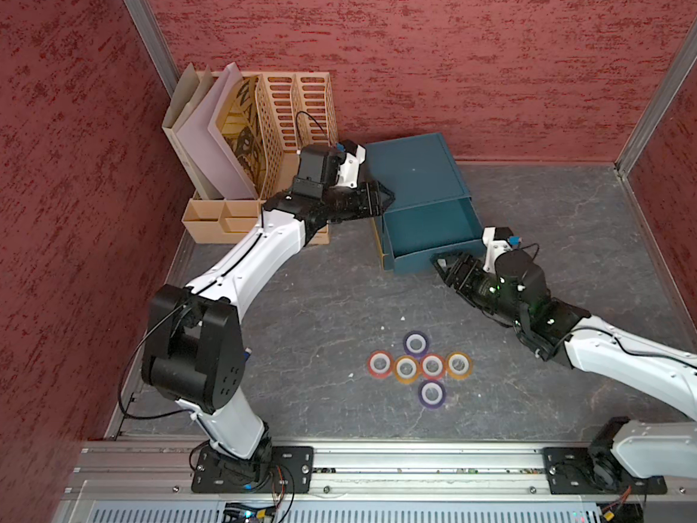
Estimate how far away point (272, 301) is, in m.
0.966
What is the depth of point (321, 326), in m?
0.927
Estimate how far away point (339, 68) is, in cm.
103.9
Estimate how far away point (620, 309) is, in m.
0.957
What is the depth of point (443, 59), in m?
1.020
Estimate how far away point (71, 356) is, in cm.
73.9
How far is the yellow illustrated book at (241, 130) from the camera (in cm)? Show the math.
Edges: (236, 82), (246, 178)
Actual size ≈ 22.5 cm
Apparent size = √((246 − 236)² + (178 − 82)²) = 97 px
Focal length ≈ 430 px
Depth = focal length × actual size / apparent size = 430 × 22.5 / 97 = 99.7 cm
